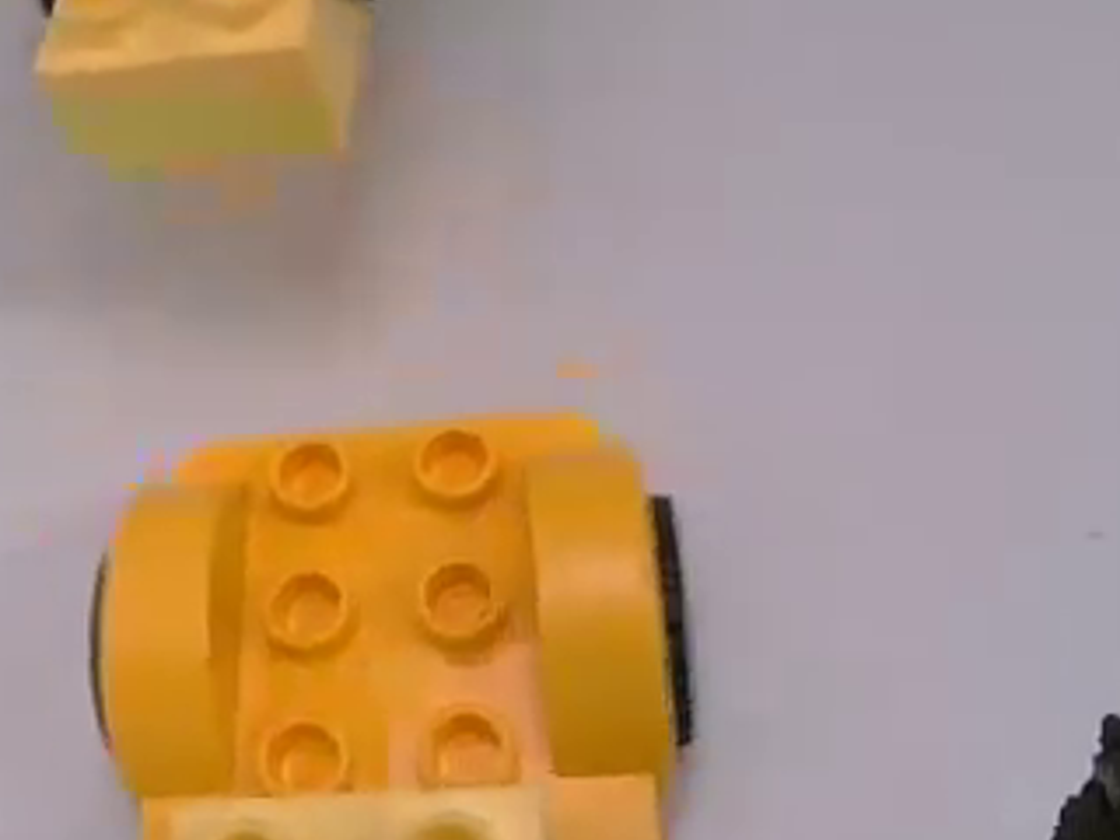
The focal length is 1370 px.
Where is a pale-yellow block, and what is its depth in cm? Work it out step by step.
Position in the image: (204, 40)
Edges: (46, 33), (366, 0)
Apparent span = sqrt((366 - 46)**2 + (33 - 0)**2) = 322 px
Actual span ~ 3.9 cm
Depth = focal length * actual span / apparent span = 1370 * 3.9 / 322 = 16.6 cm
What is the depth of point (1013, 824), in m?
0.14
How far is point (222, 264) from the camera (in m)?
0.20
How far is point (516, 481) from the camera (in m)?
0.15
